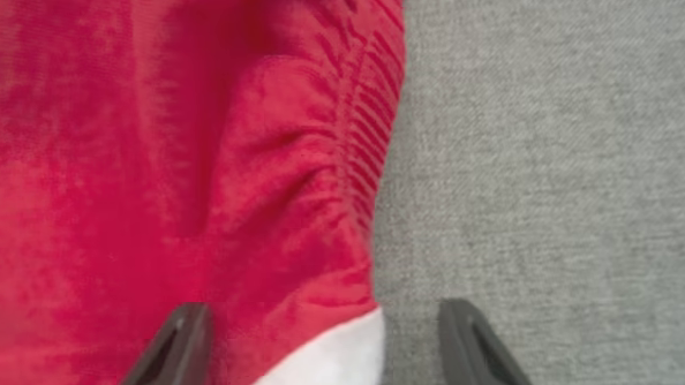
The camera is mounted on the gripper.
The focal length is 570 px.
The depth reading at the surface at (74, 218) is 0.097 m.
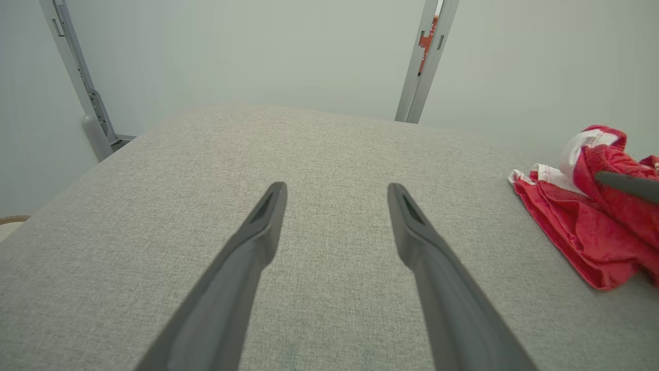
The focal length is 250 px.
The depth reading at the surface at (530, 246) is 0.237 m.
